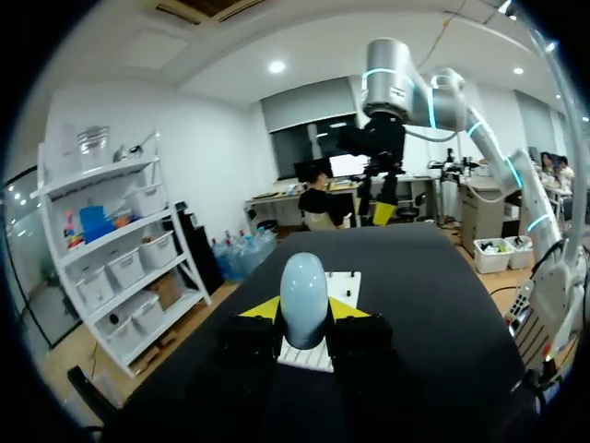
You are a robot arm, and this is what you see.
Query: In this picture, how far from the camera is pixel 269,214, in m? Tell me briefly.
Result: Depth: 3.4 metres.
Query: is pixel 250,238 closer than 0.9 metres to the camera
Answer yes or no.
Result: No.
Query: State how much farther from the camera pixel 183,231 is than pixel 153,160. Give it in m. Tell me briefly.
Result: Close to 0.5 metres.
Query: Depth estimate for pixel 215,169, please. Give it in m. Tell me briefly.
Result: That's 2.4 metres.
